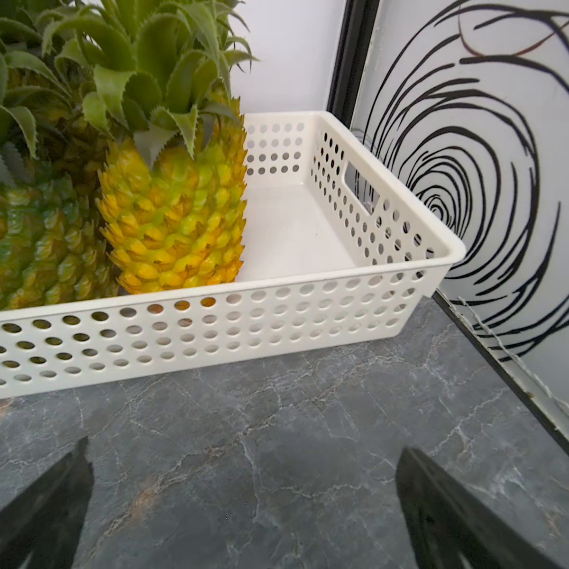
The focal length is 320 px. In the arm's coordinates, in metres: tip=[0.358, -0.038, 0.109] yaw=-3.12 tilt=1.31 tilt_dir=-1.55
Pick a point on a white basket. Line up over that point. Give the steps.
White basket: pixel (328, 285)
Spot straight below the gripper: (248, 546)
Gap right in the picture: about 0.048 m
Gap up in the picture: about 0.105 m
Picture right, in the arm's axes = (cos(yaw), sin(yaw)) = (cos(-3.12), sin(-3.12)) = (-1.000, -0.022)
Picture up, in the arm's axes = (-sin(yaw), cos(yaw)) = (0.022, -1.000)
Move = gap right * picture right + gap up * picture up = 0.048 * (-1.000, -0.022) + 0.105 * (0.022, -1.000) = (-0.046, -0.106) m
Goal = tip + move = (0.358, -0.038) + (-0.046, -0.106) = (0.312, -0.144) m
Distance to move = sqrt((-0.046)^2 + (-0.106)^2) = 0.116 m
Lined up already (within 0.02 m)? 0.116 >= 0.02, so no
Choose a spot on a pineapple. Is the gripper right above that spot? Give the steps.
Pineapple: pixel (5, 247)
Spot straight below the gripper: (248, 546)
Gap right in the picture: about -0.119 m
Gap up in the picture: about 0.090 m
Picture right, in the arm's axes = (cos(yaw), sin(yaw)) = (cos(-3.12), sin(-3.12)) = (-1.000, -0.022)
Picture up, in the arm's axes = (-sin(yaw), cos(yaw)) = (0.022, -1.000)
Move = gap right * picture right + gap up * picture up = -0.119 * (-1.000, -0.022) + 0.090 * (0.022, -1.000) = (0.121, -0.087) m
Goal = tip + move = (0.358, -0.038) + (0.121, -0.087) = (0.479, -0.125) m
Distance to move = sqrt(0.121^2 + (-0.087)^2) = 0.149 m
Lined up (within 0.02 m)? 0.149 >= 0.02, so no
